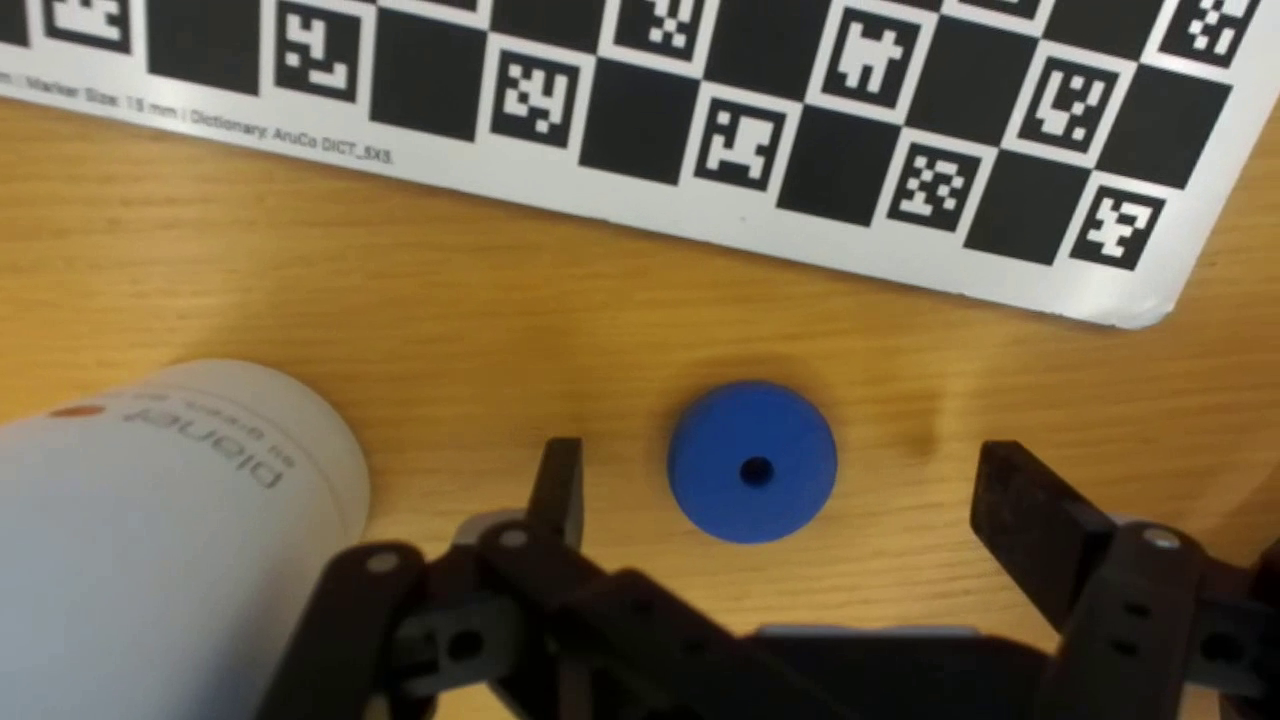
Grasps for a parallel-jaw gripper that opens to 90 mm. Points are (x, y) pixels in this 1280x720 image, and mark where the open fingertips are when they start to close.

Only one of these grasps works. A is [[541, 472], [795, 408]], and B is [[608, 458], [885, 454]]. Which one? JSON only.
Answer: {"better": "B", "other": "finger_hits_object"}

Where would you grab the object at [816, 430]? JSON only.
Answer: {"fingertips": [[624, 486], [877, 423]]}

